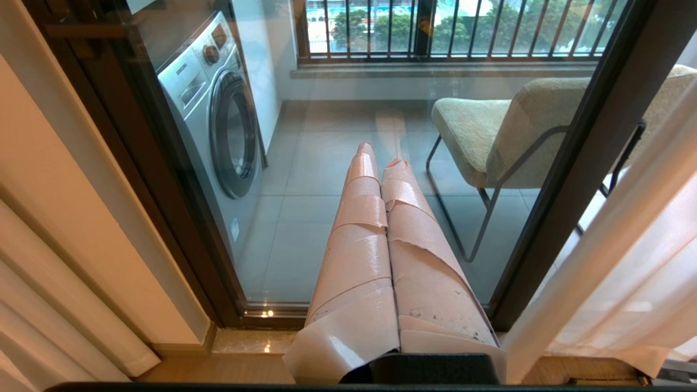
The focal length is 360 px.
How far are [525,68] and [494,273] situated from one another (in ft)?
2.214

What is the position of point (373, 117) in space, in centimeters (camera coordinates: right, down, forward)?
(5.3, -18.5, 76.7)

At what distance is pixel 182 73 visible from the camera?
28.22 inches

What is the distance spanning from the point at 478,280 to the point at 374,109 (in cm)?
70.8

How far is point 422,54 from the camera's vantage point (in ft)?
2.177

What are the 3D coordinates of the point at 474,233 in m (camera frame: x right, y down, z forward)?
(0.358, 0.087, 1.009)

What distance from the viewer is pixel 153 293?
0.940m

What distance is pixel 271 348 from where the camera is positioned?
129.7 cm

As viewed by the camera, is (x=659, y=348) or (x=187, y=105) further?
(x=659, y=348)

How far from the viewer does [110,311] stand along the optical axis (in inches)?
37.92

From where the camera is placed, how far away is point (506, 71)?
2.200 feet

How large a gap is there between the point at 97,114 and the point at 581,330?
133.1 cm

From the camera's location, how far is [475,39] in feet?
2.077

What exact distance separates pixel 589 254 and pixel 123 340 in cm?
123.3

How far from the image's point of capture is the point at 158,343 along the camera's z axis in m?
1.158

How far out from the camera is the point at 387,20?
24.71 inches

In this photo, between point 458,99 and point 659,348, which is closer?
point 458,99

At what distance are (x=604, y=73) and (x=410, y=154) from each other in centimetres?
39.1

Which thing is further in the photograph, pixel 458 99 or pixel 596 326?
pixel 596 326

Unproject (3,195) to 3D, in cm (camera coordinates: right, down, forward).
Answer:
(-69.4, -1.7, 70.4)

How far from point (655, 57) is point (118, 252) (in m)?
1.118
